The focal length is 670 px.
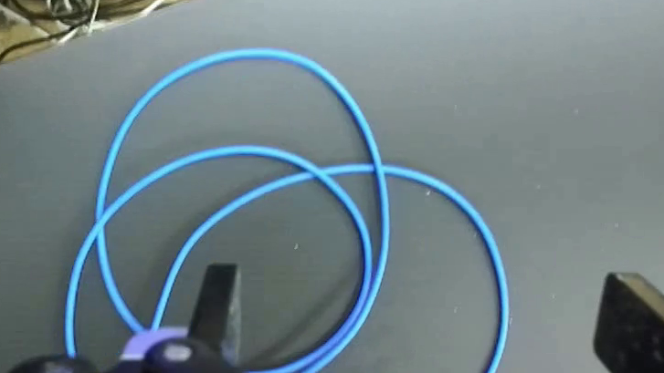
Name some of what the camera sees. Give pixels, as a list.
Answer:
- cable (384, 214)

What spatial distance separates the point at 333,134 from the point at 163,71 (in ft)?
0.464

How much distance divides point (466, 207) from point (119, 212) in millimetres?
289

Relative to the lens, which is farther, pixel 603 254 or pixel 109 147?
pixel 603 254

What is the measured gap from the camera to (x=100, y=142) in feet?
1.659

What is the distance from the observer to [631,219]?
622 mm

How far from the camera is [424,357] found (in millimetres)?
608

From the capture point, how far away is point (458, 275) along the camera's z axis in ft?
1.958

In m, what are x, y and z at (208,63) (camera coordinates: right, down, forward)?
(-0.094, -0.094, 0.511)

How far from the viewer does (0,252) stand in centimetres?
50.6

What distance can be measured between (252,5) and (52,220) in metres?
0.226

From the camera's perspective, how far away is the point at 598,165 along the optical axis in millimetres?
603

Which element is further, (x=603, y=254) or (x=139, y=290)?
(x=603, y=254)

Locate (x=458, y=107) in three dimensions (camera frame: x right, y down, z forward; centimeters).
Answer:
(10.4, -6.5, 56.3)

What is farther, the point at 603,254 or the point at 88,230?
the point at 603,254

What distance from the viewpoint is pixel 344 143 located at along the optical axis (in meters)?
0.547

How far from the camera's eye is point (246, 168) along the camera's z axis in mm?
534

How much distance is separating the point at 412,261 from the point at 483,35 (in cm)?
19.7
